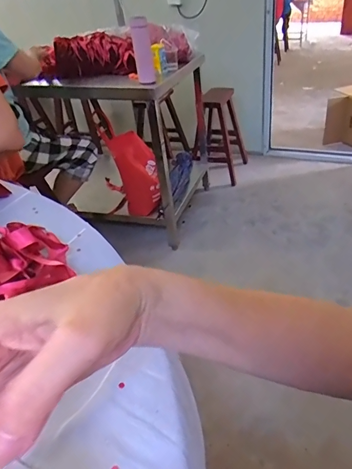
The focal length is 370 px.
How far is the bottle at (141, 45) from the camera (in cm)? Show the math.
Edges: (137, 15), (148, 84)
Actual span ≈ 25.0 cm
Apparent span = √((148 - 137)² + (84 - 15)²) = 70 px
Depth = focal length × actual span / apparent span = 370 × 25.0 / 70 = 132.1 cm
